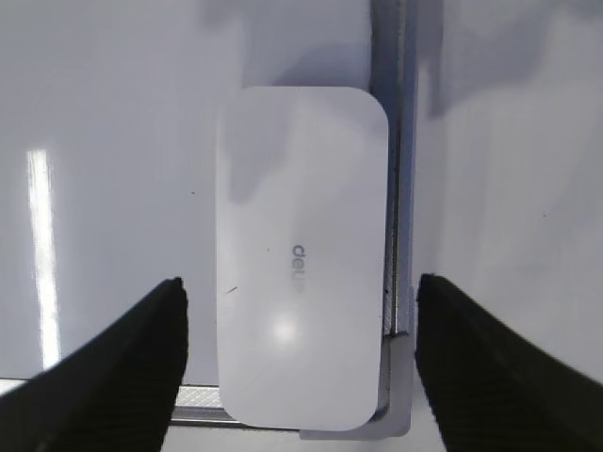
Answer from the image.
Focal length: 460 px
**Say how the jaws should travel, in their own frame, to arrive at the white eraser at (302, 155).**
right: 0.3 cm, up: 2.1 cm, forward: 6.3 cm

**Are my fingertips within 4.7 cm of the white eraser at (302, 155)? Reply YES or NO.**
NO

